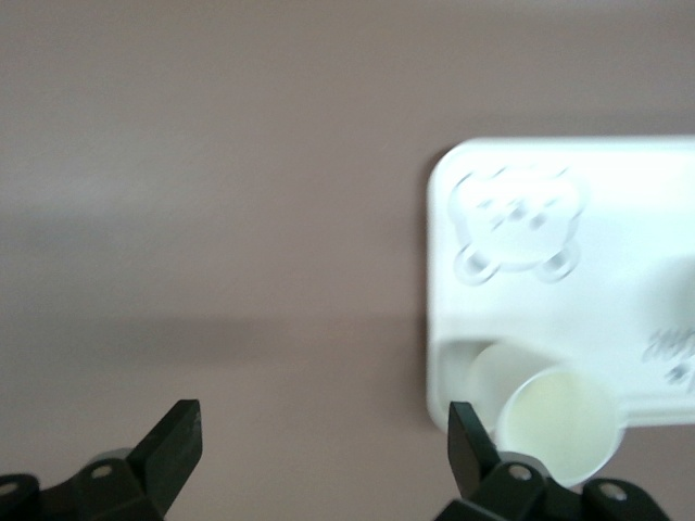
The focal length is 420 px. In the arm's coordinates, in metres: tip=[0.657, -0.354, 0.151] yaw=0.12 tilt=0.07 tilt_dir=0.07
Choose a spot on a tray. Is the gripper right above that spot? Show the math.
Tray: pixel (560, 239)
Where the gripper would land: (323, 329)
Error right in the picture ~ 0.180 m
Error up in the picture ~ 0.064 m
Picture right, in the arm's axes = (cos(yaw), sin(yaw)) = (cos(0.12), sin(0.12)) = (0.993, 0.120)
Picture up, in the arm's axes = (-sin(yaw), cos(yaw)) = (-0.120, 0.993)
Move = error right * picture right + error up * picture up = 0.180 * (0.993, 0.120) + 0.064 * (-0.120, 0.993) = (0.171, 0.085) m
Goal = tip + move = (0.657, -0.354) + (0.171, 0.085) = (0.828, -0.269) m
Distance to move = sqrt(0.171**2 + 0.085**2) = 0.191 m
Lined up (within 0.02 m)? 0.191 >= 0.02, so no
